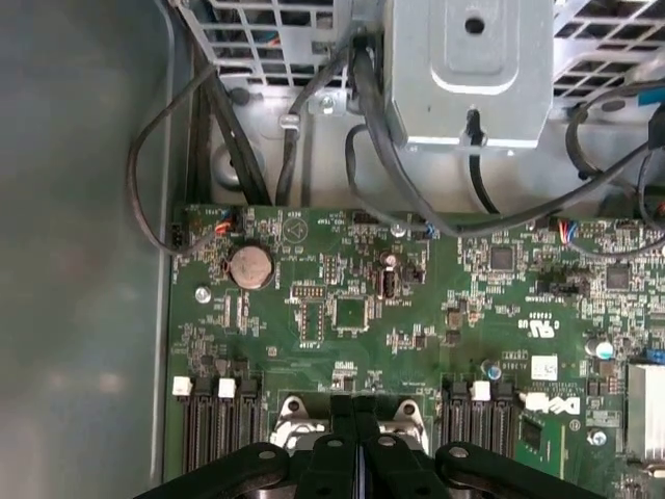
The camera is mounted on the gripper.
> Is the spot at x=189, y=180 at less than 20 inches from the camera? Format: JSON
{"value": true}
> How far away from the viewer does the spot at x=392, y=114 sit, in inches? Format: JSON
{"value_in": 5.0}
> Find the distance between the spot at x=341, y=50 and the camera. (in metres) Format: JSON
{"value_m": 0.168}
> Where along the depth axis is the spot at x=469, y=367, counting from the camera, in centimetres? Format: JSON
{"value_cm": 20.1}
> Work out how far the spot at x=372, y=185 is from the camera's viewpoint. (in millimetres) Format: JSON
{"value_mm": 217}
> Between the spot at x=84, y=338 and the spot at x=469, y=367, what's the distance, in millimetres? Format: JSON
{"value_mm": 165}
